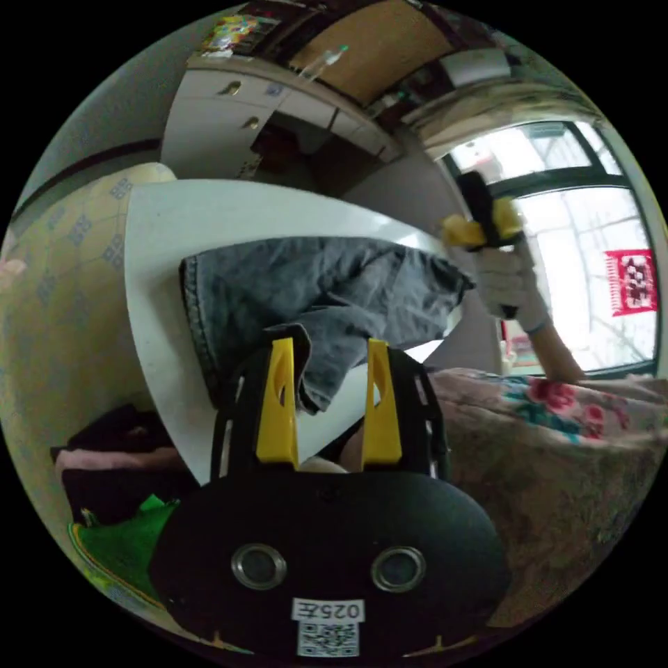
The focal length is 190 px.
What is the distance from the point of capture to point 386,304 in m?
0.388

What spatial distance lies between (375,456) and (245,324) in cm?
19.5

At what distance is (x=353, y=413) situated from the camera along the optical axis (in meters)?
0.312

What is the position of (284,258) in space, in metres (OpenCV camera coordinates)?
(-0.070, -0.111, 0.244)

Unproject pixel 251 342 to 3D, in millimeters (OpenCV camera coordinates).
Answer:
(-97, 2, 208)

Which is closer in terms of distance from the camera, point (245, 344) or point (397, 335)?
point (245, 344)

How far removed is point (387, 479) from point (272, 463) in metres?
0.040

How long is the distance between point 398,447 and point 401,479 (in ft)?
0.052

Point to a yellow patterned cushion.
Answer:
[62,244]

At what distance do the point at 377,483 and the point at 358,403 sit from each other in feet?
0.930

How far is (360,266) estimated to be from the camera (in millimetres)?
354

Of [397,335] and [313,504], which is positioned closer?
[313,504]

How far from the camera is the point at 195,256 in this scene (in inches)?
6.34

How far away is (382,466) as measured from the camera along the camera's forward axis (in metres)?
0.060

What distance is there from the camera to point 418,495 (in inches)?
1.69

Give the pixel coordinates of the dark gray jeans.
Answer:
(313, 284)

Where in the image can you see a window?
[591,202]

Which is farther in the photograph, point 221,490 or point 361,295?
point 361,295

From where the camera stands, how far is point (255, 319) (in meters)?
0.213

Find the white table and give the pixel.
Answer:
(167,209)

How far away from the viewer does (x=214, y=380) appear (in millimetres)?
176
